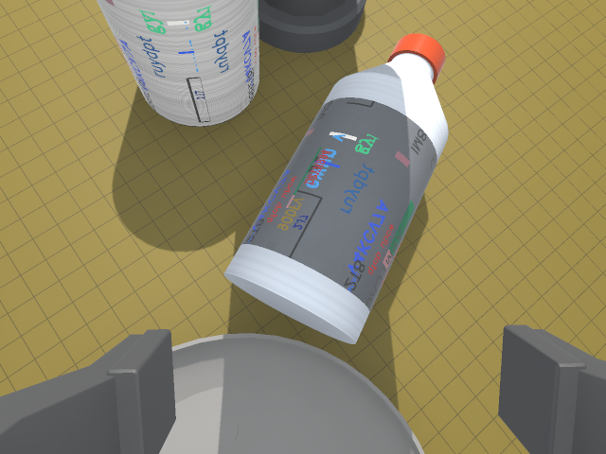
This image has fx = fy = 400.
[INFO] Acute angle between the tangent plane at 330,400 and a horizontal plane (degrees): 23
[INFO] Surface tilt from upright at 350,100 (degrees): 55
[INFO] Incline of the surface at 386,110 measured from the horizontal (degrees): 3
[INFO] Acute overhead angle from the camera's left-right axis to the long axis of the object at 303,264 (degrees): 63
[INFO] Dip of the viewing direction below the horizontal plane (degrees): 73
